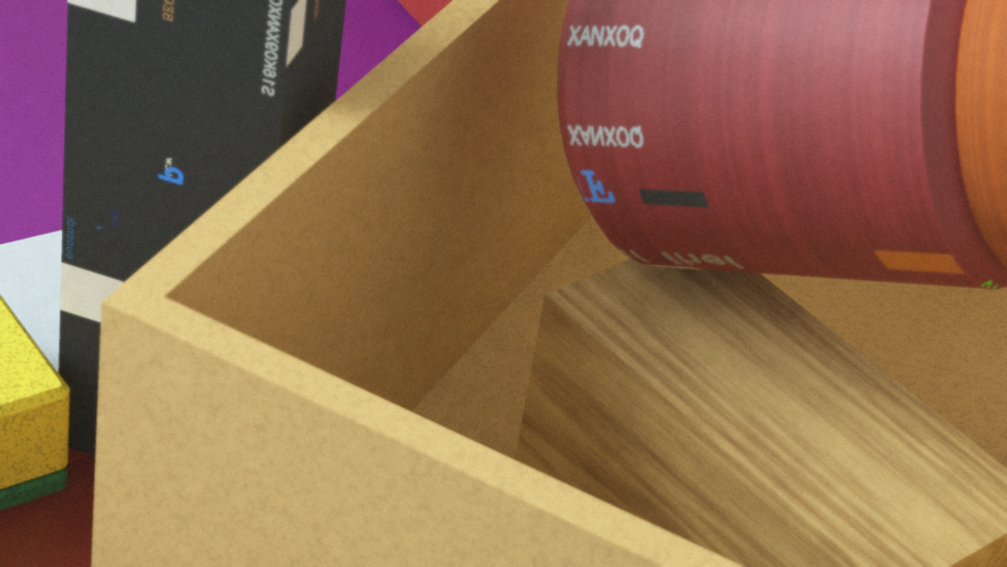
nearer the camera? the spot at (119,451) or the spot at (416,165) The spot at (119,451).
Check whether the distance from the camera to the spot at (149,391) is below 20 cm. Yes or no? No.
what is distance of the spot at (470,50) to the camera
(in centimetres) About 56.5 cm.
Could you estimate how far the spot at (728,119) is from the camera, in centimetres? About 50.9 cm.
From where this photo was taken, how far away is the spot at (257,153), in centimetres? About 53.4 cm.
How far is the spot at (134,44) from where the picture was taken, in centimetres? About 52.8 cm.
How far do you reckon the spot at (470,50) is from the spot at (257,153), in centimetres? About 6.1 cm.
